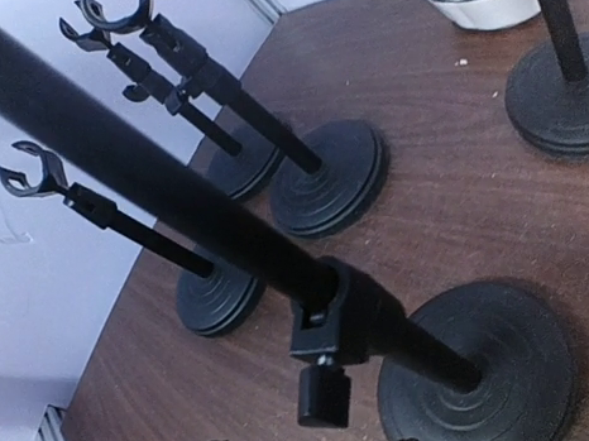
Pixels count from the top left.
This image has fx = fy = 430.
Q: Relative to the camera, is point x=413, y=57 nearer than point x=450, y=235? Reply YES or NO.
A: NO.
Q: Tell me the distance between the camera and point x=359, y=111. (Unit: centimeters)
A: 38.4 cm.
Q: Which would the camera see as farther away: point x=30, y=172 or point x=302, y=388?
A: Point x=30, y=172.
Q: How far is point x=283, y=164 from me, looking through this camera, in centimeters?
A: 38.5 cm.
Q: What distance is point x=297, y=316 from the camera at, in centimeters?
A: 10.8 cm.
